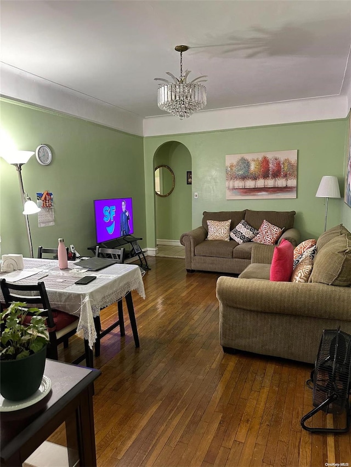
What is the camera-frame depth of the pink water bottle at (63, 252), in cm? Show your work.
Edge pixels: (60, 238), (63, 269)
Actual span across the view ≈ 27.8 cm
Span in pixels = √((63 − 60)² + (269 − 238)²) = 31 px
Focal length ≈ 330 px
Distance from the camera = focal length × actual span ÷ span in pixels = 330 × 27.8 ÷ 31 = 295.9 cm
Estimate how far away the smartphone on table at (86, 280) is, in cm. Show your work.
Edge pixels: (77, 285), (94, 275)
Actual span across the view ≈ 15.2 cm
Span in pixels = √((94 − 77)² + (285 − 275)²) = 20 px
Distance from the camera = focal length × actual span ÷ span in pixels = 330 × 15.2 ÷ 20 = 250.8 cm
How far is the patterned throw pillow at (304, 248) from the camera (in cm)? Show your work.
Edge pixels: (293, 255), (315, 239)
Actual span across the view ≈ 29.9 cm
Span in pixels = √((315 − 293)² + (255 − 239)²) = 27 px
Distance from the camera = focal length × actual span ÷ span in pixels = 330 × 29.9 ÷ 27 = 365.4 cm
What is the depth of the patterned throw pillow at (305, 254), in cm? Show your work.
Edge pixels: (316, 245), (294, 268)
Actual span across the view ≈ 31.9 cm
Span in pixels = √((316 − 294)² + (268 − 245)²) = 32 px
Distance from the camera = focal length × actual span ÷ span in pixels = 330 × 31.9 ÷ 32 = 329.0 cm
